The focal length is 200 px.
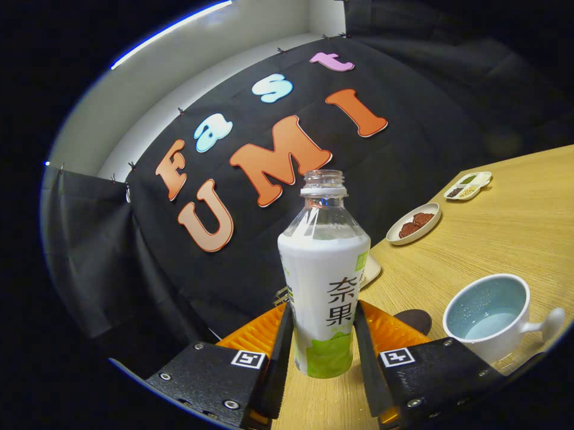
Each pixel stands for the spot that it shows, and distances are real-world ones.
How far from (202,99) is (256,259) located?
119.7cm

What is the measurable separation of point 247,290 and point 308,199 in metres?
0.779

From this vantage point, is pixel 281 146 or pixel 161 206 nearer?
pixel 281 146

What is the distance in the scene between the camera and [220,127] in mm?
856

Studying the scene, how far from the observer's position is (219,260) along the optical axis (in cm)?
80.3

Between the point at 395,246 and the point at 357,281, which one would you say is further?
the point at 395,246

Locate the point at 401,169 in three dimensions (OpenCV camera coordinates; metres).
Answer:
(0.432, -0.211, 0.646)

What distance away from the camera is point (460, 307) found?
0.260ft

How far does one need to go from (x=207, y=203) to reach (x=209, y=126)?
1.559ft

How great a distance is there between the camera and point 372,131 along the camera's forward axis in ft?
2.213

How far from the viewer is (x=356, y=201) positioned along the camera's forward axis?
67.7cm

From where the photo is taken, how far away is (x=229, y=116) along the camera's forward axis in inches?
33.60

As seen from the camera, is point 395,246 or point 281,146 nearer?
point 395,246

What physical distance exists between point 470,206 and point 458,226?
101 millimetres

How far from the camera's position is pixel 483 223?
9.95 inches

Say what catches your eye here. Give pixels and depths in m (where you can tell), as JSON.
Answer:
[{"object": "wooden table", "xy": [510, 239]}, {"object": "uncapped bottle", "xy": [323, 280], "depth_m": 0.095}, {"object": "small divided tray", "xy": [468, 185], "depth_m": 0.392}, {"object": "shallow plate", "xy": [413, 224], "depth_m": 0.462}, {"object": "white cup", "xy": [489, 313]}, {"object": "dark round coaster", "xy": [414, 319], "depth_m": 0.169}]

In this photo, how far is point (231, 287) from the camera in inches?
31.04

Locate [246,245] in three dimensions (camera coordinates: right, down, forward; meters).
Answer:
(-0.165, 0.139, 0.772)
